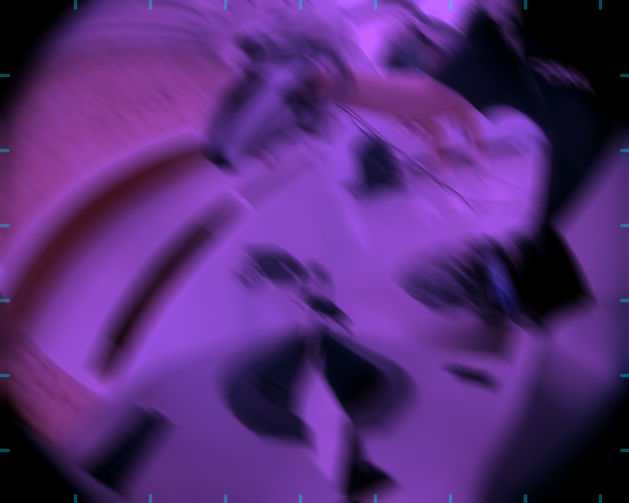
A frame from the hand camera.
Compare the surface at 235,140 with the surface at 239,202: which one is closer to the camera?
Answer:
surface at 235,140
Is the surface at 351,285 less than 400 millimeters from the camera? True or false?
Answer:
false
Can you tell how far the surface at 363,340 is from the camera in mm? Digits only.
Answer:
77
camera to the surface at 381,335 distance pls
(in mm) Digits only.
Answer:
521
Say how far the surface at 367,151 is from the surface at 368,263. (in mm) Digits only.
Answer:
1078
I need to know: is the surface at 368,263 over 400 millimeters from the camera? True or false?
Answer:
true
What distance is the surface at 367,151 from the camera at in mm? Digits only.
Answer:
1188
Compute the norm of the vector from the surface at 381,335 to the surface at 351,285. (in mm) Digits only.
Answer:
316
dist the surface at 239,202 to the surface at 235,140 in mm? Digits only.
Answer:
194
